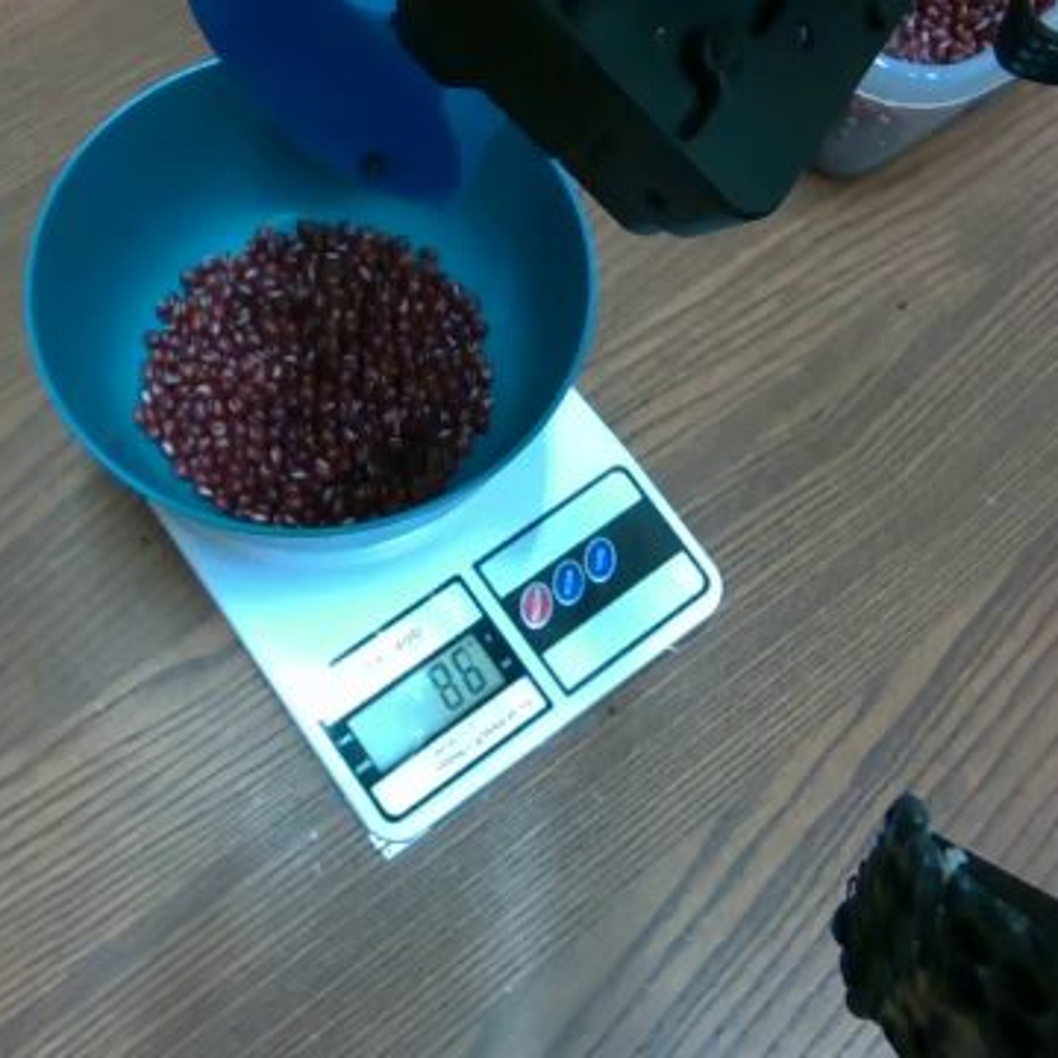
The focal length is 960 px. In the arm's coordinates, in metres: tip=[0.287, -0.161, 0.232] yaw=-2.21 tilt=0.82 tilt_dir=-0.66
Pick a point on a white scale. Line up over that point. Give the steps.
White scale: at (445, 636)
Where the gripper would land: (398, 888)
Offset right in the picture ≈ 0.015 m
Offset up in the picture ≈ 0.081 m
Picture right, in the arm's axes = (cos(yaw), sin(yaw)) = (cos(-2.21), sin(-2.21)) = (-0.597, -0.803)
Picture up, in the arm's axes = (-sin(yaw), cos(yaw)) = (0.803, -0.597)
Move = offset right × picture right + offset up × picture up = 0.015 × (-0.597, -0.803) + 0.081 × (0.803, -0.597) = (0.056, -0.060) m
Goal = tip + move = (0.287, -0.161) + (0.056, -0.060) = (0.343, -0.221) m
Distance to move = √(0.056² + (-0.060)²) = 0.082 m
Lined up before the move (within 0.02 m)? 0.082 ≥ 0.02, so no
